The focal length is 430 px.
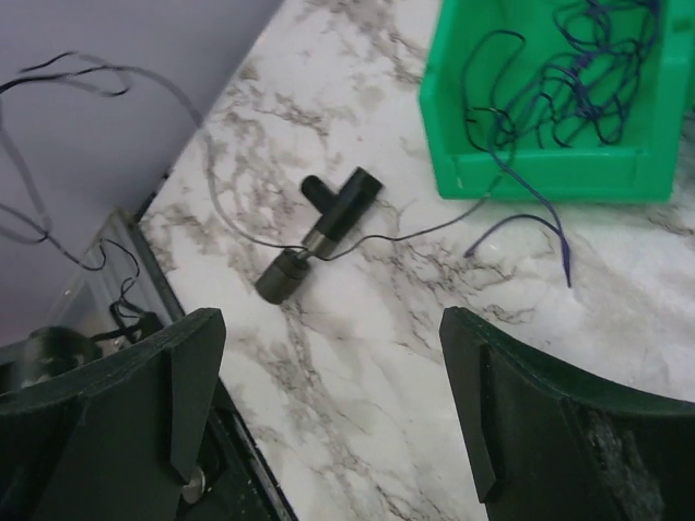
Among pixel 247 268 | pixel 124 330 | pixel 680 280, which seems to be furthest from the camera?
pixel 124 330

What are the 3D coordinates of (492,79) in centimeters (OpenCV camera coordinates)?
(9.8, -12.3, 29.0)

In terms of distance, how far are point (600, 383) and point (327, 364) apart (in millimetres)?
256

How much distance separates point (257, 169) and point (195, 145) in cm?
12.7

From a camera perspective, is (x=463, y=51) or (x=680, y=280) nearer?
(x=680, y=280)

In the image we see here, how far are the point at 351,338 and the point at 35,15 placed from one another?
1.438 feet

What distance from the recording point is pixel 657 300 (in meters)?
0.218

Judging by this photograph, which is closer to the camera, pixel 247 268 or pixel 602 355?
pixel 602 355

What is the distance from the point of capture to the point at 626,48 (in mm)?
251

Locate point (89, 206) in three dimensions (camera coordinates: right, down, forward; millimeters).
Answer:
(-334, -69, 551)

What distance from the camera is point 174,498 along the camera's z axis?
10.6 cm

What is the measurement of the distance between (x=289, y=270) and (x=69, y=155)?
1.164 feet

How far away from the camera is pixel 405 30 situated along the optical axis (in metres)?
0.364

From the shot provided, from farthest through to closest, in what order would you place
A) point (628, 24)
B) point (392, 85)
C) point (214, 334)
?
point (392, 85) > point (628, 24) > point (214, 334)

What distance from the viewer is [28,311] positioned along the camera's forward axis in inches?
23.13

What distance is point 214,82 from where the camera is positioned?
54.5cm

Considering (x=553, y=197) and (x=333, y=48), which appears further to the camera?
(x=333, y=48)

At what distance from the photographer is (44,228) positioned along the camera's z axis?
536 mm

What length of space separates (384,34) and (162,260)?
0.330m

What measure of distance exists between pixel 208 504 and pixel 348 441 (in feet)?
0.488

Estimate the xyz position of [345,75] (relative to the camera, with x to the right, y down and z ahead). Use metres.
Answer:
(-0.001, -0.168, 0.391)

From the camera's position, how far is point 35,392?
79mm

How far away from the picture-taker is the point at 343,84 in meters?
0.389
